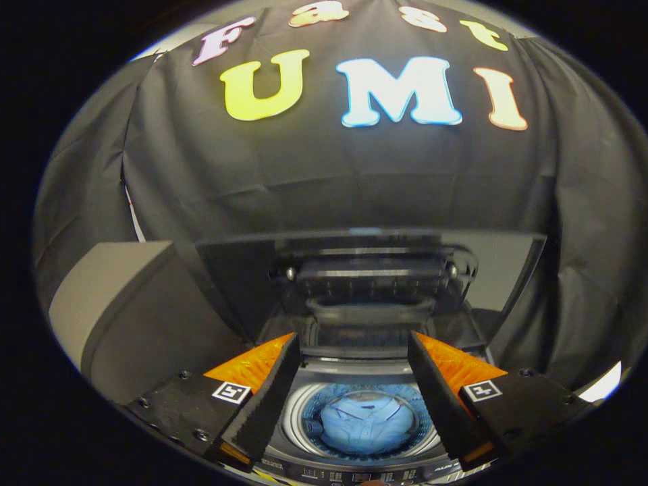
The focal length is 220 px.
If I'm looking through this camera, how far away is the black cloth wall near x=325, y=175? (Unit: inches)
25.6 in
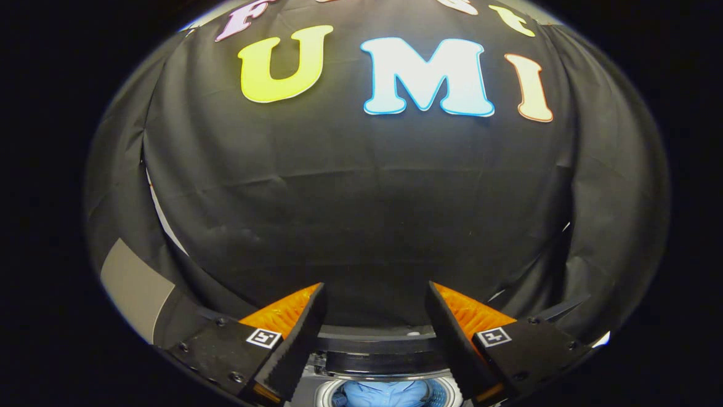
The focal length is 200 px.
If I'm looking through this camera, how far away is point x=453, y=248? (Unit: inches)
24.7 in
